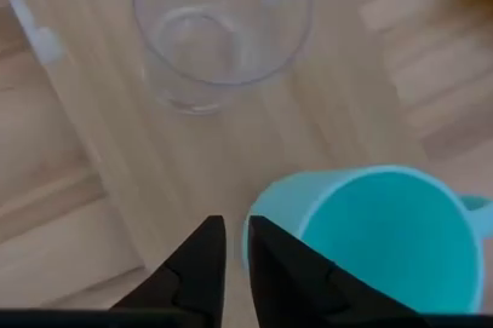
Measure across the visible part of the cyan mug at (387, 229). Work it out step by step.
Actual span ~ 10.8 cm
Edge pixels: (270, 185), (483, 265)
Apparent span = sqrt((483 - 270)**2 + (265 - 185)**2) = 228 px
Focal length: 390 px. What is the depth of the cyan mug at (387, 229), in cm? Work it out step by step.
Distance from the camera = focal length * actual span / apparent span = 390 * 10.8 / 228 = 18.5 cm
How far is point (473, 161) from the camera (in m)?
0.31
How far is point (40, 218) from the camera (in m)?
0.26
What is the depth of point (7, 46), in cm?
26.0
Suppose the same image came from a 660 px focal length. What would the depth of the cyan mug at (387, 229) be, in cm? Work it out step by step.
Distance from the camera = focal length * actual span / apparent span = 660 * 10.8 / 228 = 31.3 cm
